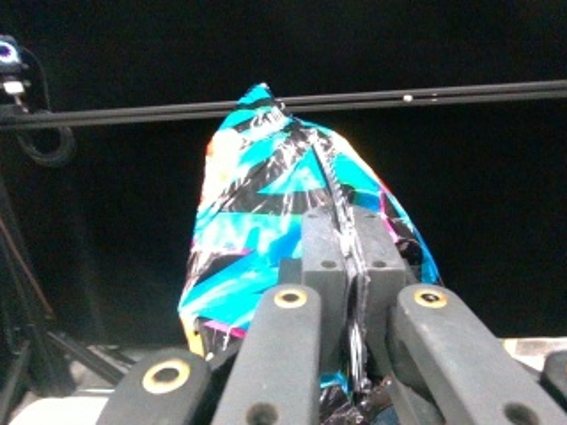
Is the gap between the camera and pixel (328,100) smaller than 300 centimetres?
yes
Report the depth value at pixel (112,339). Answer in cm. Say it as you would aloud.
one hundred fifty-five centimetres
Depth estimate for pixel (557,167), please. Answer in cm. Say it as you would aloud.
one hundred thirteen centimetres
